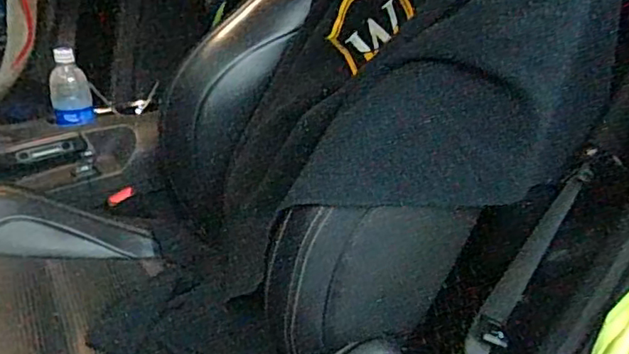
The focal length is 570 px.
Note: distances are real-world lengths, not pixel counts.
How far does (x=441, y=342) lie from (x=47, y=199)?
63.3cm

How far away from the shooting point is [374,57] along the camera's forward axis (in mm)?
747

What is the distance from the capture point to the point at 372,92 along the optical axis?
2.508 feet

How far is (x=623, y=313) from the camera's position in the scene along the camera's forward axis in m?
0.62

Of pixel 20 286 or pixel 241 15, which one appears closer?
pixel 20 286

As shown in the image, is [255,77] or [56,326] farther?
[255,77]

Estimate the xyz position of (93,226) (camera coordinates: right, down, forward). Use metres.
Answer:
(-0.350, 0.081, 0.923)

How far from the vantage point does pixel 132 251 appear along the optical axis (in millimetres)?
917

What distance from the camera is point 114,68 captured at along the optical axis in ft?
3.81

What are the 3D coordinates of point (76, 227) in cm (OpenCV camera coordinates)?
(-36.8, 8.0, 90.3)

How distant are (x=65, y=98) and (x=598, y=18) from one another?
84.8cm

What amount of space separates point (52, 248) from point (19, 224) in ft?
0.19

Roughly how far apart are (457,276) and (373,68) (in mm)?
296

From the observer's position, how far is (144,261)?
0.90 metres

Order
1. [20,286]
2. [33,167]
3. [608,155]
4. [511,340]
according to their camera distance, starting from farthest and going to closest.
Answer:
[33,167] > [20,286] > [511,340] > [608,155]

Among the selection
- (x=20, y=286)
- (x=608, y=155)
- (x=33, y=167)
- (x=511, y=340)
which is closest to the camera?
(x=608, y=155)

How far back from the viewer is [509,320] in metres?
0.72

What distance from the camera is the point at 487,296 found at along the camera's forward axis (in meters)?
0.73

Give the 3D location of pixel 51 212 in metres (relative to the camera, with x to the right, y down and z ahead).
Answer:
(-0.404, 0.058, 0.902)

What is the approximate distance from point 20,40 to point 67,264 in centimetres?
67.5

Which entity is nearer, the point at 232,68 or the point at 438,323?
the point at 438,323

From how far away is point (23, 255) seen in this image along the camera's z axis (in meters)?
0.86

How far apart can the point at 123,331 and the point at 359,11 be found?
50.6cm
